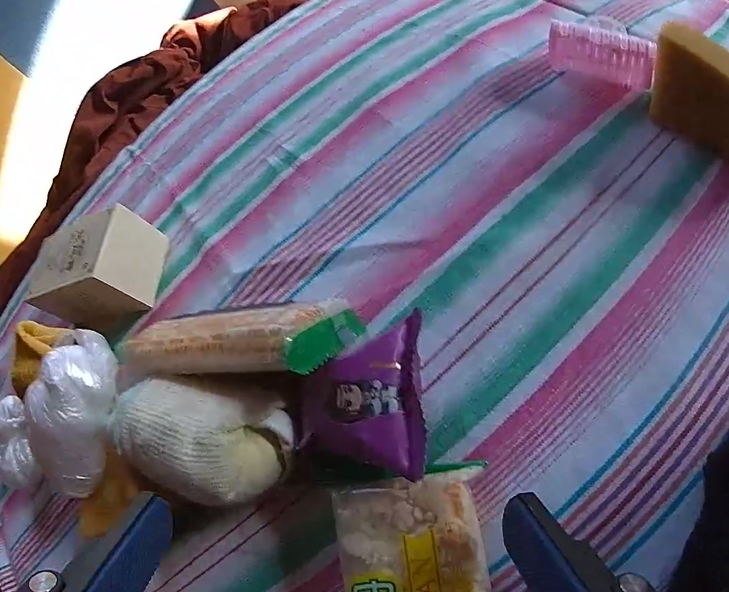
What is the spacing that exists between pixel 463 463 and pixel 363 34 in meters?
0.322

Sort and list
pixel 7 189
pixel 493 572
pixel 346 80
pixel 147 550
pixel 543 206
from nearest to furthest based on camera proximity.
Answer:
pixel 147 550 → pixel 493 572 → pixel 543 206 → pixel 346 80 → pixel 7 189

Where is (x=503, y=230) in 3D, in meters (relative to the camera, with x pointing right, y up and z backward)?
(0.063, 0.031, -0.180)

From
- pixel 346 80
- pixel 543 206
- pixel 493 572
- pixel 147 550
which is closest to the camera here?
pixel 147 550

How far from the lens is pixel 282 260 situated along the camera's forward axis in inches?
8.51

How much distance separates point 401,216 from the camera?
0.203 m

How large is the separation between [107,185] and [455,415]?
0.367 meters

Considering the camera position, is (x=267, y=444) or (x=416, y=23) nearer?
(x=267, y=444)

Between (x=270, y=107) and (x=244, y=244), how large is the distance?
126 millimetres

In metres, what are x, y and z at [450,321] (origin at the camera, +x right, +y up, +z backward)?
(0.036, -0.010, -0.169)

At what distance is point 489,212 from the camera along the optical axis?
0.613 ft

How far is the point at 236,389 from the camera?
0.486ft

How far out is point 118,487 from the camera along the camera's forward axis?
0.480ft

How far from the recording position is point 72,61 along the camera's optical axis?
0.595 metres

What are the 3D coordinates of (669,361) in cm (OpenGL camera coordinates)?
(12.0, -1.9, -13.0)

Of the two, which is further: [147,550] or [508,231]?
[508,231]

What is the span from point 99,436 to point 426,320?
5.84 inches

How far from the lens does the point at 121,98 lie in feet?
1.485

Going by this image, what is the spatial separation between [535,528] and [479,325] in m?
0.091

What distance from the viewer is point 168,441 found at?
130 mm

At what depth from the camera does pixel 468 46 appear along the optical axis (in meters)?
0.250

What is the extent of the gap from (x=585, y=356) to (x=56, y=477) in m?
0.231
